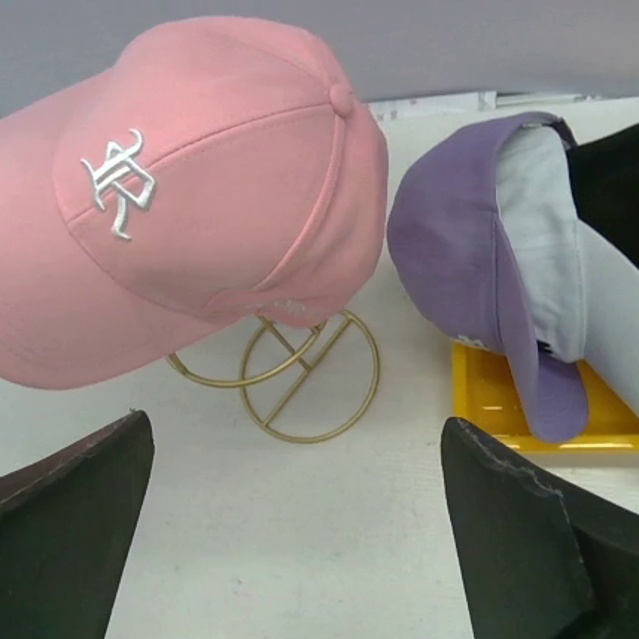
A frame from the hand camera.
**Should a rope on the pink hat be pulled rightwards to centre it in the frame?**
yes

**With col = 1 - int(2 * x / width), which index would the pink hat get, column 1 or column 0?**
column 1

